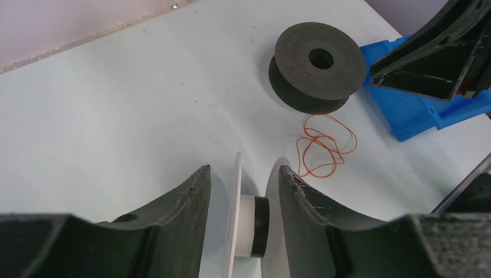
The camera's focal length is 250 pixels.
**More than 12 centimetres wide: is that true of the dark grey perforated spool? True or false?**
true

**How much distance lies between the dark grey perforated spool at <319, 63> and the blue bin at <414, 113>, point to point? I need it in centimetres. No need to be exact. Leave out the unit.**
22

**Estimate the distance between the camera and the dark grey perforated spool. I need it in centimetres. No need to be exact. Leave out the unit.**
56

